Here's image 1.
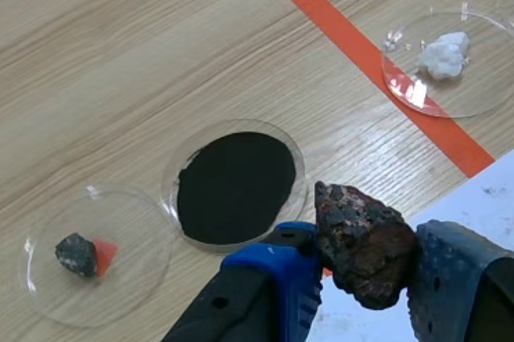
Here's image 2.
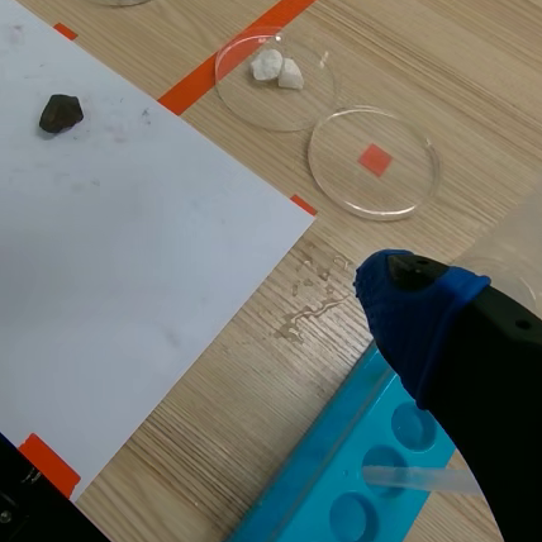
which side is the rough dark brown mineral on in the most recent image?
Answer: Left
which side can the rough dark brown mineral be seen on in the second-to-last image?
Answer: Right
